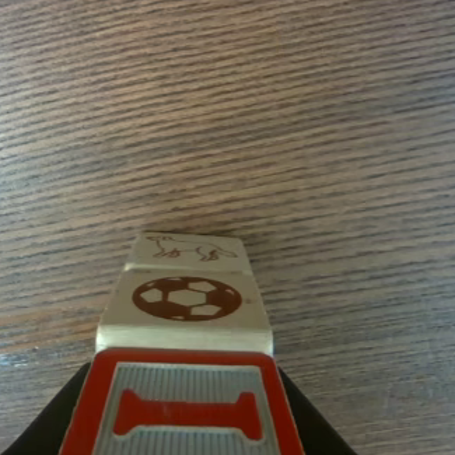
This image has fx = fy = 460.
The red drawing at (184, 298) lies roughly 1.8 centimeters from the fingertips.
